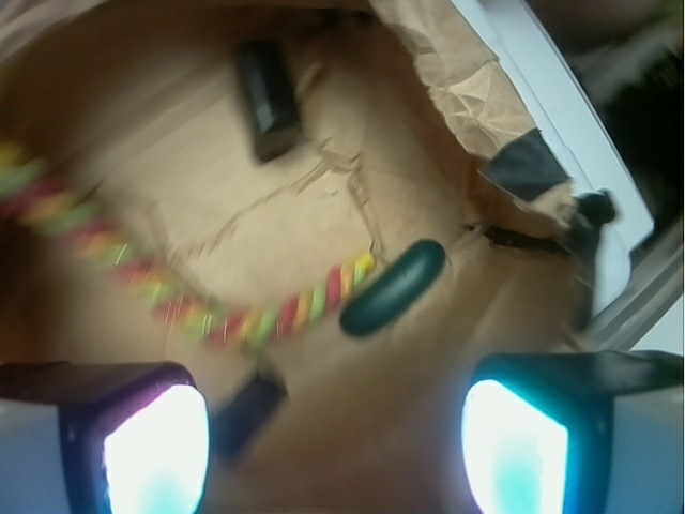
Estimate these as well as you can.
Prompt: Depth estimate for the point at column 104, row 86, please. Answer in a sentence.
Response: From the lens, the point at column 104, row 86 is about 18 cm away.

Prompt: Estimate the distance from the camera to the point at column 359, row 380. Answer in a sentence.
Response: The distance between the lens and the point at column 359, row 380 is 20 cm.

Prompt: Say the depth of the point at column 566, row 163. Answer in a sentence.
Response: In this image, the depth of the point at column 566, row 163 is roughly 22 cm.

Prompt: distance from camera to the point at column 422, row 194? Answer in a sentence.
Response: Along the camera's viewing axis, the point at column 422, row 194 is 21 cm out.

Prompt: Depth to the point at column 171, row 329, please. Answer in a sentence.
Response: From where the picture was taken, the point at column 171, row 329 is about 20 cm away.

